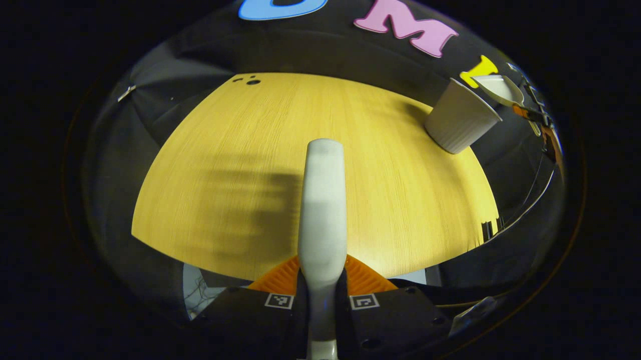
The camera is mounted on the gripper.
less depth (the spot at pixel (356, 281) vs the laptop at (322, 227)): not found
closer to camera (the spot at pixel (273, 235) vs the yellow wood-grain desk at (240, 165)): the spot at pixel (273, 235)
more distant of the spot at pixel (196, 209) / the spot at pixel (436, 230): the spot at pixel (436, 230)
